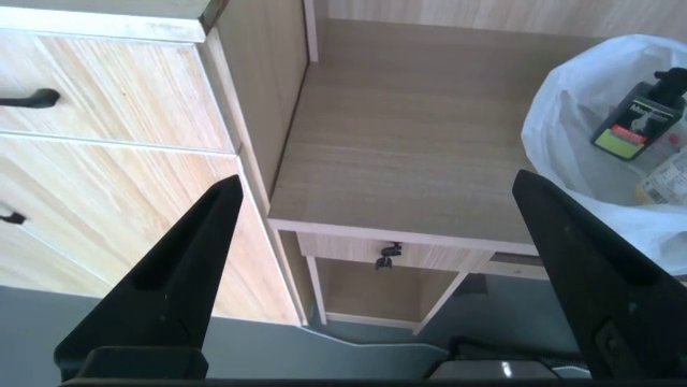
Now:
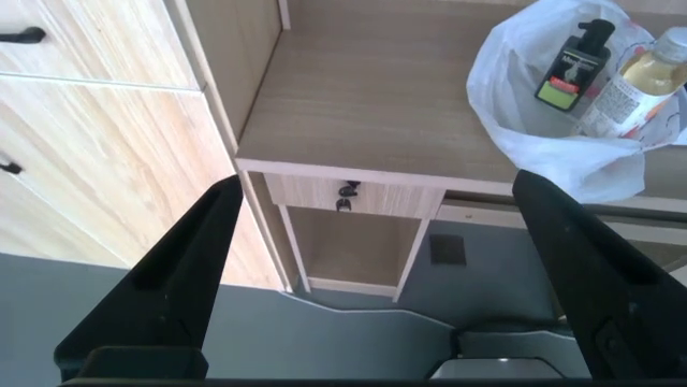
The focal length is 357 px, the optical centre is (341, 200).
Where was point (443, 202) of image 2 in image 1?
[491, 259]
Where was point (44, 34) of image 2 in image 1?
[59, 97]
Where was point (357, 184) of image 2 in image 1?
[401, 245]
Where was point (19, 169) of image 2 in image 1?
[23, 218]
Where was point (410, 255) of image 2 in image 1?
[441, 299]
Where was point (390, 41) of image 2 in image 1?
[426, 76]
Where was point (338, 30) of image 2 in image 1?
[370, 63]
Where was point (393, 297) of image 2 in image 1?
[413, 330]
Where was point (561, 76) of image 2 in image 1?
[627, 126]
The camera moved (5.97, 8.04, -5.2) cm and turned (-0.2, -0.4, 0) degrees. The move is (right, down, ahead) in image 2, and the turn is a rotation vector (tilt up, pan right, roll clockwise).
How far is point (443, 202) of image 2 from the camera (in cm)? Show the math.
Same point in image 1: (491, 259)
Lens distortion: small
Without the rotation = (491, 259) rotated by (0.2, 0.4, 0) degrees = (494, 258)
Shift in y = 258 - 202 = 56 px
Pixels from centre = 258 - 200 = 58 px
Depth = (focal length * move down - pixels from centre * move ahead) / shift = (357 * 8.04 - 58 * (-5.2)) / 56 = (2870.28 - (-301.6)) / 56 = 3171.88 / 56 = 56.6 cm
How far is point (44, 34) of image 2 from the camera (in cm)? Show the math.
Same point in image 1: (59, 97)
Lens distortion: small
Without the rotation = (59, 97) rotated by (0.2, 0.4, 0) degrees = (63, 96)
Shift in y = 96 - 34 = 62 px
Pixels from centre = 96 - 200 = -104 px
Depth = (focal length * move down - pixels from centre * move ahead) / shift = (357 * 8.04 - (-104) * (-5.2)) / 62 = (2870.28 - 540.8) / 62 = 2329.48 / 62 = 37.6 cm
